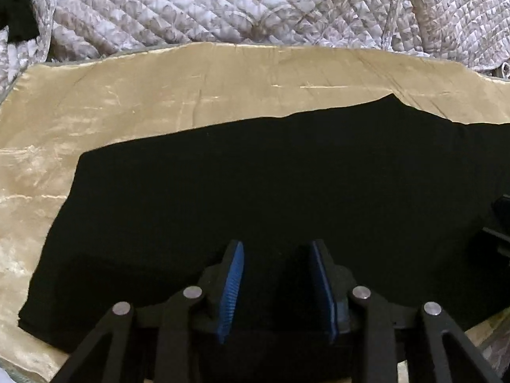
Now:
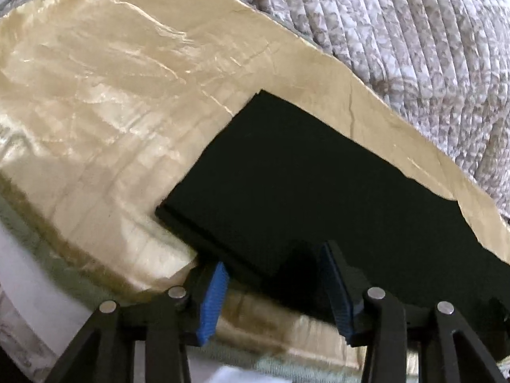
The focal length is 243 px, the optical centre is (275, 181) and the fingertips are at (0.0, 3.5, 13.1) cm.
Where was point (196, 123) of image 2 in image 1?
[35, 233]
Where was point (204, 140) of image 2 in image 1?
[40, 245]
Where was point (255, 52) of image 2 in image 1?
[97, 107]
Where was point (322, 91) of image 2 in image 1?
[163, 95]
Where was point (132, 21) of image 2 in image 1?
[0, 167]
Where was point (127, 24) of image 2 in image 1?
out of view
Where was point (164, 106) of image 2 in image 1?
[16, 235]
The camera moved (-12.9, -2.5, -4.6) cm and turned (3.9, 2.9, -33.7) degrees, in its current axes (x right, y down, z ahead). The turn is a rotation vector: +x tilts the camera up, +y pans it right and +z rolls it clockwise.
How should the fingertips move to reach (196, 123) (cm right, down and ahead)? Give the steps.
Same point in image 1: (35, 233)
Lens distortion: too large to triangulate
Depth by eye ≈ 15.0 cm
Right of the camera ≈ -5.1 cm
Down from the camera ≈ -3.8 cm
Offset = (right, down, depth) - fingertips = (-5.1, -3.8, 15.0) - (0.0, 3.5, 13.1) = (-5.1, -7.3, 1.9) cm
Between the fingers? no
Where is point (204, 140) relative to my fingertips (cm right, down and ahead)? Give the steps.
Same point in image 1: (40, 245)
Lens distortion: too large to triangulate
Depth by eye ≈ 14.5 cm
Right of the camera ≈ -4.4 cm
Down from the camera ≈ -2.5 cm
Offset = (right, down, depth) - fingertips = (-4.4, -2.5, 14.5) - (0.0, 3.5, 13.1) = (-4.4, -6.0, 1.4) cm
Between the fingers? no
